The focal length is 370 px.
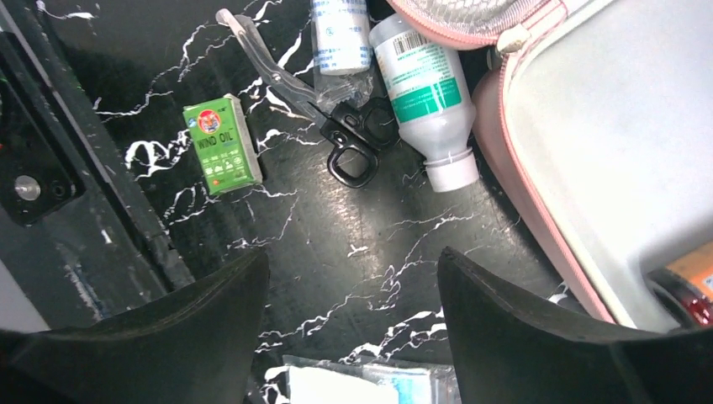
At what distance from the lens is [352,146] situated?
247 mm

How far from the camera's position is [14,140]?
27.7cm

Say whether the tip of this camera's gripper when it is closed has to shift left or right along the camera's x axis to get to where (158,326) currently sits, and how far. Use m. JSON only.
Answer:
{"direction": "left", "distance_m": 0.030}

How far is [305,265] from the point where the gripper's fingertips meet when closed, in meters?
0.131

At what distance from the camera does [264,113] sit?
0.252 meters

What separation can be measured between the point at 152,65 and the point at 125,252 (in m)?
0.152

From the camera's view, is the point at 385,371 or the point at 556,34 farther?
the point at 385,371

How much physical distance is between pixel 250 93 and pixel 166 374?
8.45 inches

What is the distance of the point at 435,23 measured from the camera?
15.7cm

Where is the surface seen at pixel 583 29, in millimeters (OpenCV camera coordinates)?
(130, -101, 207)

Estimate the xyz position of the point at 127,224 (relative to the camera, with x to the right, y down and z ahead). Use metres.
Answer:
(-0.187, 0.015, 0.295)

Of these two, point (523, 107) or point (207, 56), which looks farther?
point (207, 56)

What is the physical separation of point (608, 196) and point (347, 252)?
0.572ft

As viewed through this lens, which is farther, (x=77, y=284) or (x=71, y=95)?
(x=77, y=284)

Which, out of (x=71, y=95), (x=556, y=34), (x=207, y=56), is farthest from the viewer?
(x=71, y=95)

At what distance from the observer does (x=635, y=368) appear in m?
0.048

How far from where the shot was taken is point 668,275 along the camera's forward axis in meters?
0.215

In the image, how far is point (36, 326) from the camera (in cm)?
31.9

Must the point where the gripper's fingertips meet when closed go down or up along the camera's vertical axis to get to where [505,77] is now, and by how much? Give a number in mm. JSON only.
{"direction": "up", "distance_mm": 70}

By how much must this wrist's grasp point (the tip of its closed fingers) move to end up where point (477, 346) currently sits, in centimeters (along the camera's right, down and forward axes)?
(4.1, 2.1, -5.0)

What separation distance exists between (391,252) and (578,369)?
0.684 feet

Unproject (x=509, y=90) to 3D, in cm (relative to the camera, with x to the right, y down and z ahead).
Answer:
(6.5, -4.9, 15.5)

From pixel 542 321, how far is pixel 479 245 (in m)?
0.186

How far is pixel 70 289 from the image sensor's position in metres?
0.308

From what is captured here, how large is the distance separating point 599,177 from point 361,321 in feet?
0.624

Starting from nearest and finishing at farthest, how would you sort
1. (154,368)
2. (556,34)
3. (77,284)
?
(154,368), (556,34), (77,284)

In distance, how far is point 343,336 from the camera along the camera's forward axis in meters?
0.283
